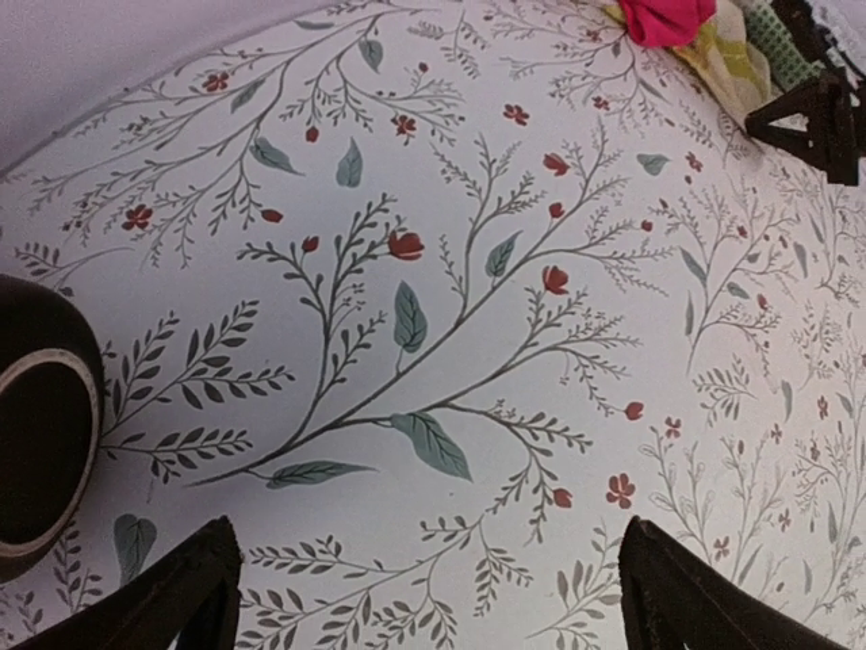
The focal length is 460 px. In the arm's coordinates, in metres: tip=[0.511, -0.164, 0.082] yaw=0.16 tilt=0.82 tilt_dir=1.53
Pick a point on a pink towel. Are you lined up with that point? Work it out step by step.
Pink towel: at (659, 23)
Going straight down, the gripper lands at: (388, 523)
Gap right in the image ≈ 0.213 m
Gap up in the image ≈ 0.363 m
Image right, in the arm's axes = (cos(yaw), sin(yaw)) = (cos(0.16), sin(0.16)) = (0.987, 0.159)
Image up, in the arm's axes = (-sin(yaw), cos(yaw)) = (-0.159, 0.987)
Move = gap right × image right + gap up × image up = 0.213 × (0.987, 0.159) + 0.363 × (-0.159, 0.987) = (0.153, 0.392) m
New position = tip + move = (0.511, -0.164) + (0.153, 0.392) = (0.664, 0.228) m
Length of the move = √(0.153² + 0.392²) = 0.421 m
Lined up (within 0.02 m)? 0.421 ≥ 0.02, so no
